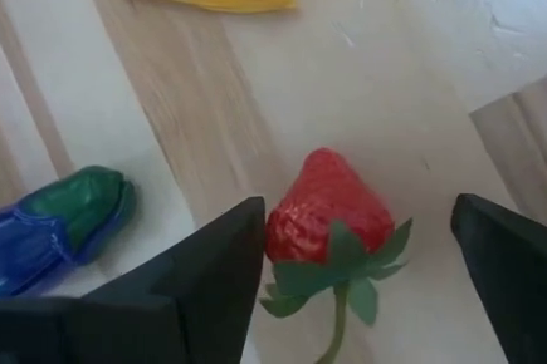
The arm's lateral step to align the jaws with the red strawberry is 1.0 centimetres left.
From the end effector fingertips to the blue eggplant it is 10.2 centimetres.
